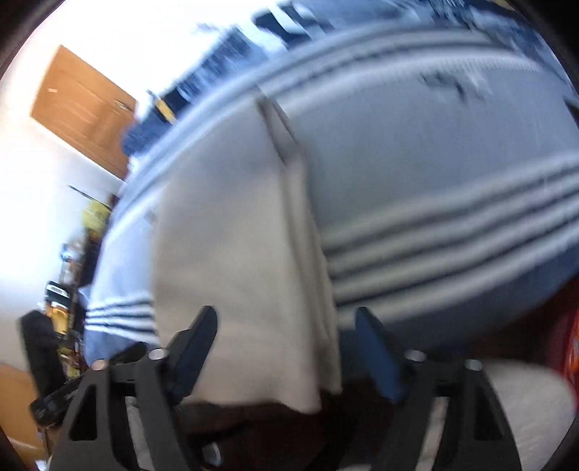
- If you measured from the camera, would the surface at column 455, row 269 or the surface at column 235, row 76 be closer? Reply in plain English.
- Closer: the surface at column 455, row 269
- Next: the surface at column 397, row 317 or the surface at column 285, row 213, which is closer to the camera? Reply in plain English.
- The surface at column 397, row 317 is nearer the lens.
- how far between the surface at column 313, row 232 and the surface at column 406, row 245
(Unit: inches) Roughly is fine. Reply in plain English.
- The distance is about 3in.
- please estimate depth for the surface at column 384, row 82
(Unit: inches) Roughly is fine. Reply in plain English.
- I'd estimate 9in.
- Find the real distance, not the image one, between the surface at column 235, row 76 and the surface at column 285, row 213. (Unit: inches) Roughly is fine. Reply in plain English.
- The distance is about 29in.
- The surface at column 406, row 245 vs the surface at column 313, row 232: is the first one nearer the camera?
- yes
